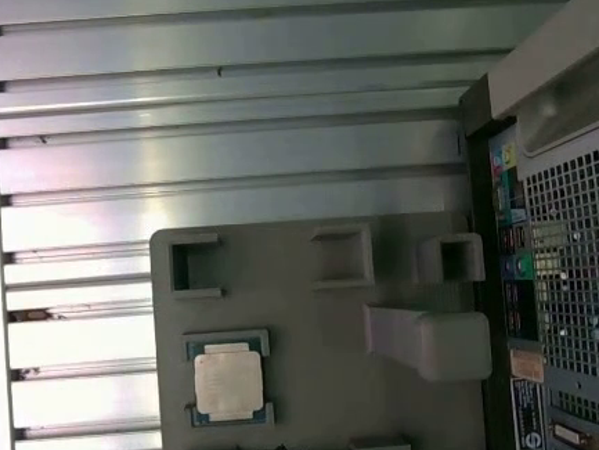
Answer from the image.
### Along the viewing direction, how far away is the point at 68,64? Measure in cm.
37.2

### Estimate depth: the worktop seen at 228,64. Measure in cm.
38.5

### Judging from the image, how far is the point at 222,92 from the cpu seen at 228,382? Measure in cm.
19.7

